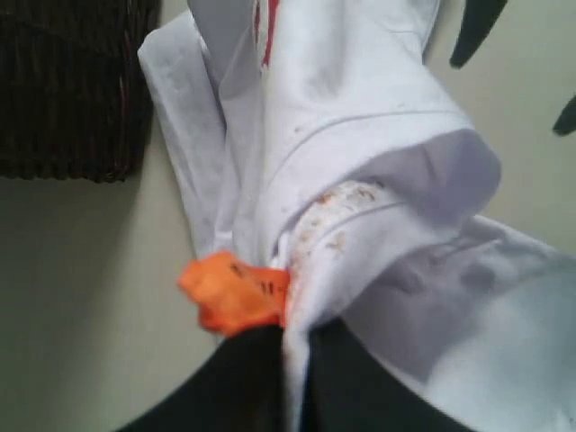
Of point (197, 347) and point (507, 297), the one in front from the camera's view is point (507, 297).
A straight line from point (123, 152) to point (507, 297) would be 33 cm long.
In camera coordinates, point (391, 380) has a depth of 7 cm.
Taking depth into account, point (165, 18) and point (197, 347) are 31 cm apart.
Point (123, 152) has a depth from the camera of 40 cm.
In camera coordinates, point (188, 93) has a depth of 36 cm.
